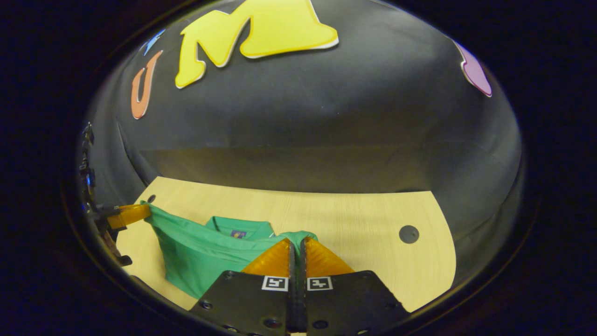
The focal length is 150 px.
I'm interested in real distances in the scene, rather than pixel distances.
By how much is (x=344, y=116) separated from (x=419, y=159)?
192 mm

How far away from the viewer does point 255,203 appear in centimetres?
36.5

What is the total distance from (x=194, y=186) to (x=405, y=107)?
1.994 ft

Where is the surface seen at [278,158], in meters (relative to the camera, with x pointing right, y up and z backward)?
(-0.041, 0.030, -0.286)

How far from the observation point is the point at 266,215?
33.2cm

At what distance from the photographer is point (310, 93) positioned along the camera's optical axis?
0.181m

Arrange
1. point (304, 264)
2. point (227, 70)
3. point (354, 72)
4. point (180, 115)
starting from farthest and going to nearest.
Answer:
point (180, 115) > point (227, 70) > point (354, 72) > point (304, 264)

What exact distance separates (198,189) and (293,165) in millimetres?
355

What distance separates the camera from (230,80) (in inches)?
7.14

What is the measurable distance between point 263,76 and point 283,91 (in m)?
0.044

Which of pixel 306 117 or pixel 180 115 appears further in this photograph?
pixel 180 115

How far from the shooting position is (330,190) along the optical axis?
0.360 metres

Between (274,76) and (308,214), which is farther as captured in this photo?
(308,214)

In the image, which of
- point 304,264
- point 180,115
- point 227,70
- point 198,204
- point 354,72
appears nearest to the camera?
point 304,264

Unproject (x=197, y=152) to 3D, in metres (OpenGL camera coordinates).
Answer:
(-0.251, 0.055, -0.303)

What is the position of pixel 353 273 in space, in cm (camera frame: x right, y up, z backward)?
(3.1, -6.5, -6.2)

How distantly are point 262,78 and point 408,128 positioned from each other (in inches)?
9.66

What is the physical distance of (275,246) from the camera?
0.375 ft

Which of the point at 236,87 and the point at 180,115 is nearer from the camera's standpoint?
the point at 236,87

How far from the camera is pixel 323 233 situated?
28.3 cm

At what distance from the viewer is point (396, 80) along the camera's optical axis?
0.441ft

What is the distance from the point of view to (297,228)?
0.298 m

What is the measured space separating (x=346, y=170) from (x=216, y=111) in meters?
0.285
